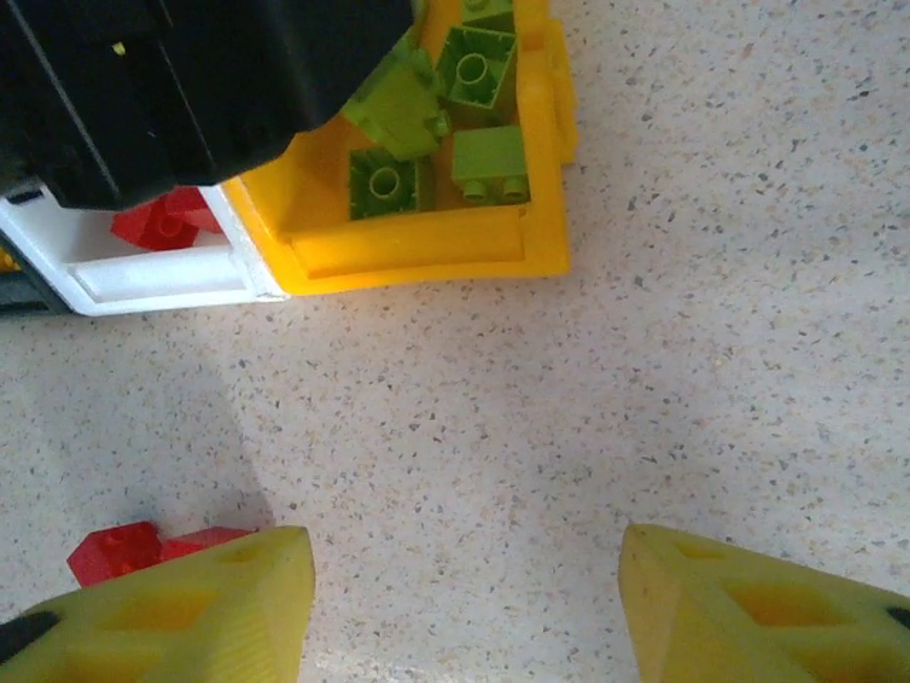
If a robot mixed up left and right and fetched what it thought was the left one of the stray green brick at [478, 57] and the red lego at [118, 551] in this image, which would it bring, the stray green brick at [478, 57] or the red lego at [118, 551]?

the stray green brick

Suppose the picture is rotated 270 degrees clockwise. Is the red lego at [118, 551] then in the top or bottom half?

bottom

